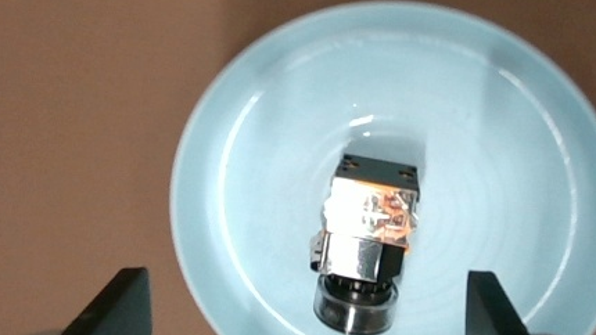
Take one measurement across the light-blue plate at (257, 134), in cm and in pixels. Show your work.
Physical size ≈ 18.4 cm
Edge pixels: (202, 311), (585, 101)
Size in the image = sqrt((585 - 202)^2 + (311 - 101)^2) = 437 px
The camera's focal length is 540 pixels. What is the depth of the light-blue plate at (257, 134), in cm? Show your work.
Depth = focal length * physical size / size in the image = 540 * 18.4 / 437 = 22.7 cm
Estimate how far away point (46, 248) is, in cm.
27.1
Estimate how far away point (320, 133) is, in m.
0.229
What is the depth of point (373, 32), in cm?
21.2
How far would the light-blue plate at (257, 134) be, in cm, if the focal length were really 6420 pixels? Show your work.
Depth = focal length * physical size / size in the image = 6420 * 18.4 / 437 = 270.3 cm
